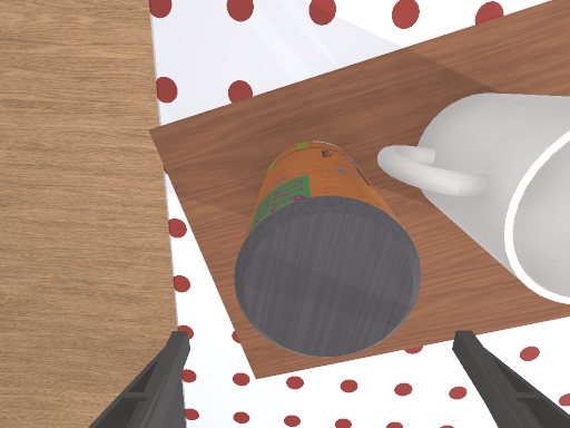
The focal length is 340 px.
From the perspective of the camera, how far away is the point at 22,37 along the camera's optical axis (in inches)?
31.04

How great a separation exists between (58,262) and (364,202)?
3.779ft

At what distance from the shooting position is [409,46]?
196 millimetres

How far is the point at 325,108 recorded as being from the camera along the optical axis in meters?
0.210

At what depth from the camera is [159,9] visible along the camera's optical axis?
0.195m

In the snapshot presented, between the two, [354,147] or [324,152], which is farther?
[354,147]

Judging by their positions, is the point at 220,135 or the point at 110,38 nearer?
the point at 220,135

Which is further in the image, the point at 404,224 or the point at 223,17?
the point at 404,224

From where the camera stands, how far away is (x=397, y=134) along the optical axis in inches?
8.44

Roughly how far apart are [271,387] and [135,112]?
30.35 inches

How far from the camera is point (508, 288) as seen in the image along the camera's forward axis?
25.2cm

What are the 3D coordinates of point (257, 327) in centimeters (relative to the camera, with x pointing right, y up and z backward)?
(-1.0, -4.1, -12.3)

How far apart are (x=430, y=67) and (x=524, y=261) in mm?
120

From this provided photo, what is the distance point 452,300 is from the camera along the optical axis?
0.257m

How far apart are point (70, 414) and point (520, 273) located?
158.6 centimetres

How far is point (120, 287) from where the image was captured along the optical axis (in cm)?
103.0

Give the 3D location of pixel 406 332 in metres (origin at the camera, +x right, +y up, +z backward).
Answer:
(0.098, -0.095, -0.270)
